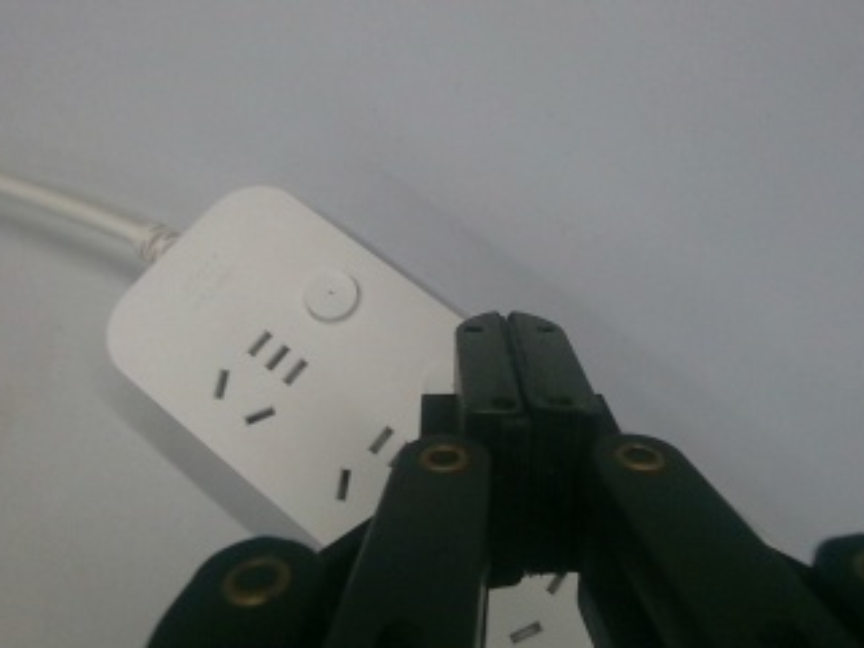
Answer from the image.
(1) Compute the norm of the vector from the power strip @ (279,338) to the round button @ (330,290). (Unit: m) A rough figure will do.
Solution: roughly 0.02 meters
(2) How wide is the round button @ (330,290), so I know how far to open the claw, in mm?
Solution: My estimate is 14 millimeters.
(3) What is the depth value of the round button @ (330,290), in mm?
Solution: It's roughly 160 millimeters from the lens.
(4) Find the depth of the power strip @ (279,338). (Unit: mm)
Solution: It's roughly 157 millimeters from the lens.
